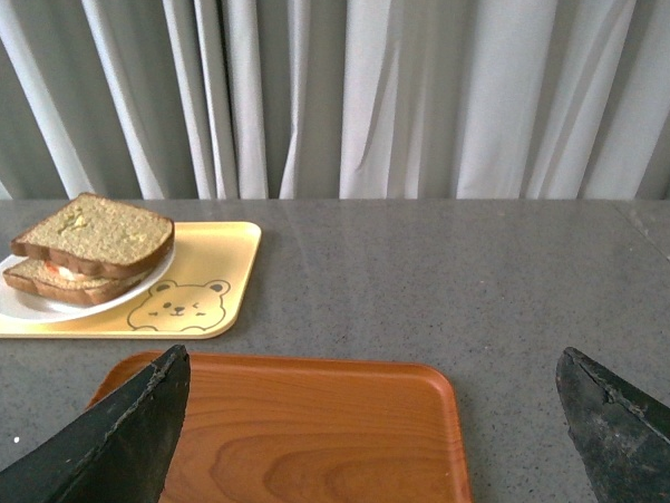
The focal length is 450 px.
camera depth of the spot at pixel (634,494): 8 cm
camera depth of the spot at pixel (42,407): 38 cm
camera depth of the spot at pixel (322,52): 60 cm
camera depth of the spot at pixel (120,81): 61 cm
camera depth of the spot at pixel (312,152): 68 cm
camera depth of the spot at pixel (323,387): 39 cm
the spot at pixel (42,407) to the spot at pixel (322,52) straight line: 51 cm
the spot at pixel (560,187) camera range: 66 cm
